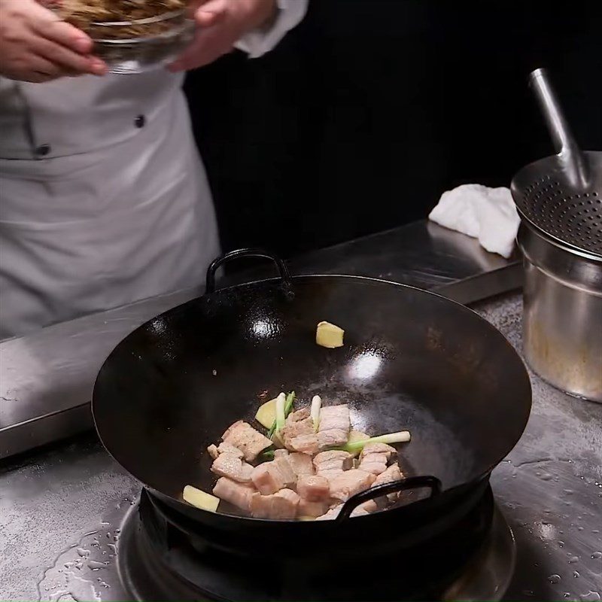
> What's the camera depth reading for the wok seen at [278, 355]? Roughly is fine.
Approximately 146 cm.
